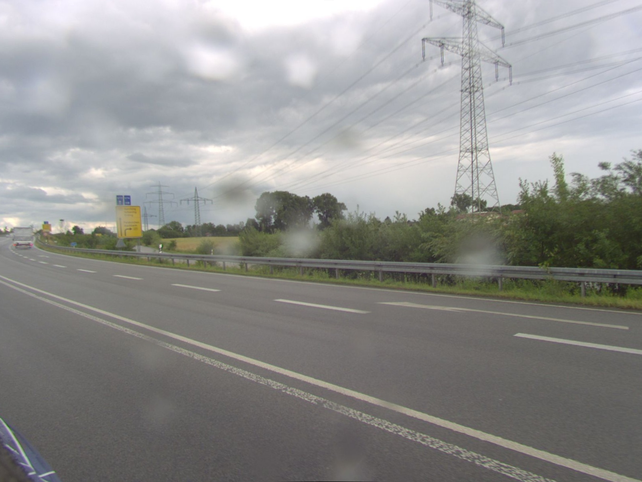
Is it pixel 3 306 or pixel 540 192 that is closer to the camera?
pixel 3 306

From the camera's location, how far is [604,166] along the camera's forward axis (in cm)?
1395

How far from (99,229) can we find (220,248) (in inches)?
1323

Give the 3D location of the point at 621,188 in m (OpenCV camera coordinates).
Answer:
(10.60, -1.81, 13.84)

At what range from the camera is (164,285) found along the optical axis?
14.9m

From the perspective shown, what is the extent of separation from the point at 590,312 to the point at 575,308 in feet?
1.99

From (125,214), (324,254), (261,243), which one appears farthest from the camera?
(261,243)

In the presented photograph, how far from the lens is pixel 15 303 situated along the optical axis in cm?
1068

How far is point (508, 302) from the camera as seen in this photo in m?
9.55

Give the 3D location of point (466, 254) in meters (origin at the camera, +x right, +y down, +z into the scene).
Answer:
(5.39, 0.48, 14.70)

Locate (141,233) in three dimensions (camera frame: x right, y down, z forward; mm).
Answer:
(-16478, -621, 37160)

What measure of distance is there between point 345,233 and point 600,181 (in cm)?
1154

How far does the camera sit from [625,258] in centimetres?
1202

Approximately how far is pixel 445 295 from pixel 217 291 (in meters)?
6.94

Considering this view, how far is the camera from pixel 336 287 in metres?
13.2

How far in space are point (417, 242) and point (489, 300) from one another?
8.54 meters

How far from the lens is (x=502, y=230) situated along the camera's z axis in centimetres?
1402

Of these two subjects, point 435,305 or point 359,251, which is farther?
point 359,251

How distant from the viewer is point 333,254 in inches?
831

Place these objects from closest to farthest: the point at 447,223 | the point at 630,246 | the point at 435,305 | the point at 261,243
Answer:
1. the point at 435,305
2. the point at 630,246
3. the point at 447,223
4. the point at 261,243

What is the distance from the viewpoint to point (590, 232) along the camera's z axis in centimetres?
1301

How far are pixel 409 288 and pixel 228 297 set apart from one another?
5.42 metres

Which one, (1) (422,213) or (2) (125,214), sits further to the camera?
(2) (125,214)
